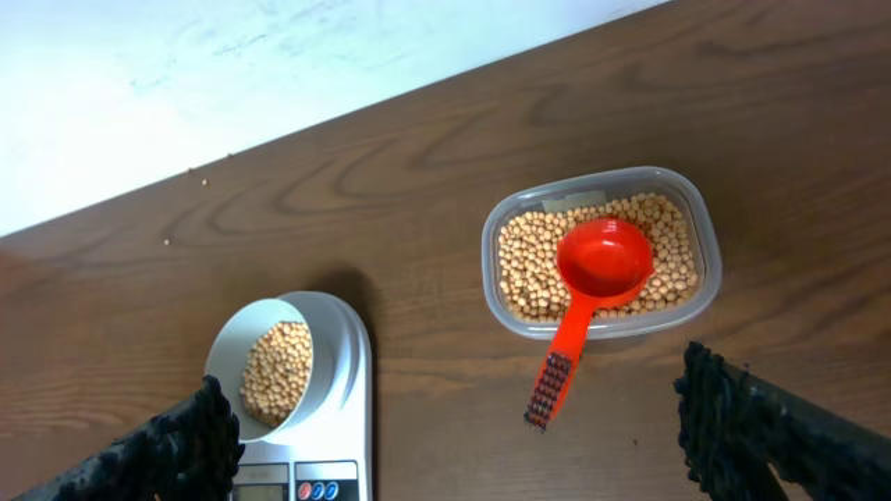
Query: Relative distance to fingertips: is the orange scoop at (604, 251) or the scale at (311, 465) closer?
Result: the orange scoop
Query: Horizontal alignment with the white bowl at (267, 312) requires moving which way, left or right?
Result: left
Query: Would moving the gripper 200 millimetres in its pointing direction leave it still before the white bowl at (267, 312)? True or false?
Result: true
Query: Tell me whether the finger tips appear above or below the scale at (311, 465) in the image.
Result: above
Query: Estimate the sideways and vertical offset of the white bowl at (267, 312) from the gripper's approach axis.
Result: 163 millimetres to the left / 157 millimetres down
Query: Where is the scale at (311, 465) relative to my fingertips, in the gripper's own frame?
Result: 118 millimetres to the left / 273 millimetres down / 213 millimetres forward
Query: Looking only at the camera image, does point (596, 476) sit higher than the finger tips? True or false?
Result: false
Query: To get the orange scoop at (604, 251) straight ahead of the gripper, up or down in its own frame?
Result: down
